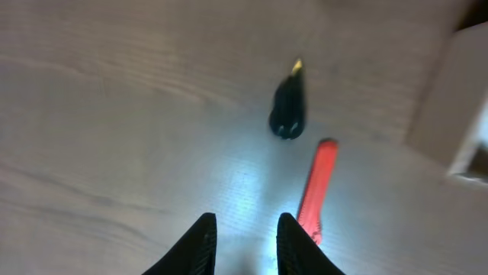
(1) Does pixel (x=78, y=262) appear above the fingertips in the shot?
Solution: No
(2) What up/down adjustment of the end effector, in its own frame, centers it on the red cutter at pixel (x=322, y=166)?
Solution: Down by 4.1 in
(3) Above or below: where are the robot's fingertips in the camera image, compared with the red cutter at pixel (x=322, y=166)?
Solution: Below
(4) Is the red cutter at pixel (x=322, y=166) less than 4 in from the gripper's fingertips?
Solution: No
